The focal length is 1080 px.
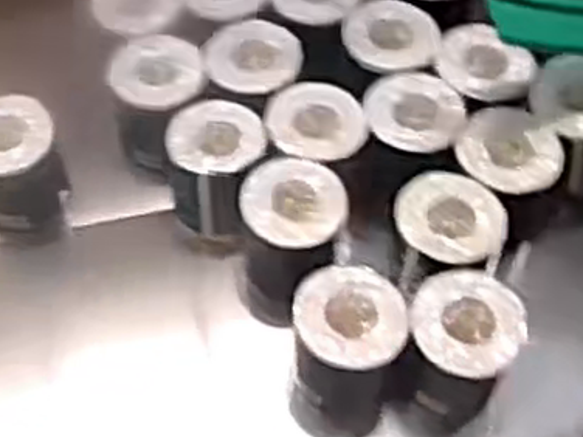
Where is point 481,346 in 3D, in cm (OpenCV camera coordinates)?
(15.5, 10.5, 90.4)

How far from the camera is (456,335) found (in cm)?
90.9

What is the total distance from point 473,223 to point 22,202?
439 mm

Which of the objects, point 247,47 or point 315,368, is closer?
point 315,368

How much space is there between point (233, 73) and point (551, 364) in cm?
43.4

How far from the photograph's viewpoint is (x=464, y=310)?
35.97 inches

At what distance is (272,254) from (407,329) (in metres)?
0.187

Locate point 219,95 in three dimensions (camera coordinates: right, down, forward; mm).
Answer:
(-69, -119, 1033)

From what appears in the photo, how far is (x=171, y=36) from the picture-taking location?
107.5 cm

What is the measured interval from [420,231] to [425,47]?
0.212 meters

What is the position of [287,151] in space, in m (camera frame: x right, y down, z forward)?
(-0.004, -0.062, 0.992)

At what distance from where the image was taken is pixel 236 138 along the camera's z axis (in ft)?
3.332

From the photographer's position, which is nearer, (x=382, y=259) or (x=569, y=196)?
(x=382, y=259)

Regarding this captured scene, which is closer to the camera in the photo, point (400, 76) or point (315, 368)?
point (315, 368)

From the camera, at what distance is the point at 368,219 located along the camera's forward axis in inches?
38.82

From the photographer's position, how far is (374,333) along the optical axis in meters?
0.899

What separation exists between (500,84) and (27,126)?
1.483ft

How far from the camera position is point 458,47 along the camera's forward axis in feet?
3.558

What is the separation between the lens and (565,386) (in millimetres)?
1106

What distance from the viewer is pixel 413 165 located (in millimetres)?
984

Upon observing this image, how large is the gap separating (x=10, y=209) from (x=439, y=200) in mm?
430
